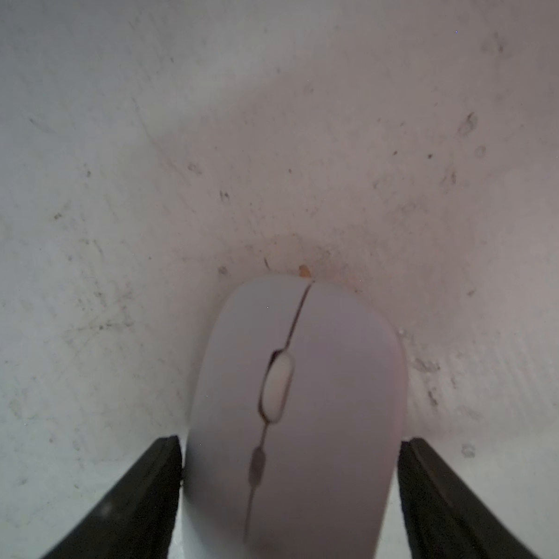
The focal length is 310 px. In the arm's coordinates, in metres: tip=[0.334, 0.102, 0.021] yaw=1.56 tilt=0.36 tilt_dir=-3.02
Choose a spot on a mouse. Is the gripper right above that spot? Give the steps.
Mouse: pixel (250, 501)
Going straight down, the gripper lands at: (298, 457)
Gap right in the picture ≈ -0.010 m
Gap up in the picture ≈ 0.002 m
Picture right, in the arm's axes = (cos(yaw), sin(yaw)) = (cos(1.56), sin(1.56)) = (0.011, 1.000)
Picture up, in the arm's axes = (-sin(yaw), cos(yaw)) = (-1.000, 0.011)
Move = gap right × picture right + gap up × picture up = -0.010 × (0.011, 1.000) + 0.002 × (-1.000, 0.011) = (-0.002, -0.010) m
Goal = tip + move = (0.334, 0.102) + (-0.002, -0.010) = (0.332, 0.092) m
Distance to move = √((-0.002)² + (-0.010)²) = 0.010 m
Lined up (within 0.02 m)? 0.010 < 0.02, so yes
